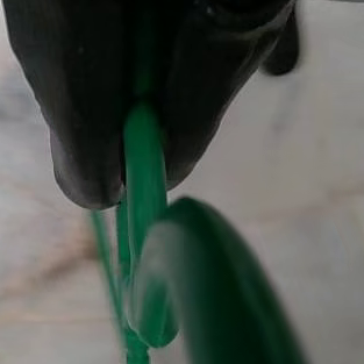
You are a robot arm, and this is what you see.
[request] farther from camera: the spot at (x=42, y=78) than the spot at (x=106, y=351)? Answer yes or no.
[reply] no
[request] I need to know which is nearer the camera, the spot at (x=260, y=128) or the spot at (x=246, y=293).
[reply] the spot at (x=246, y=293)
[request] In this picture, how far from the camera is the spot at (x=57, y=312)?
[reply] 66.0 centimetres
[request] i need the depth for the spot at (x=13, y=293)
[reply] 64.3 centimetres
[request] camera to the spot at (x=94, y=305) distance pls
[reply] 67.0 centimetres
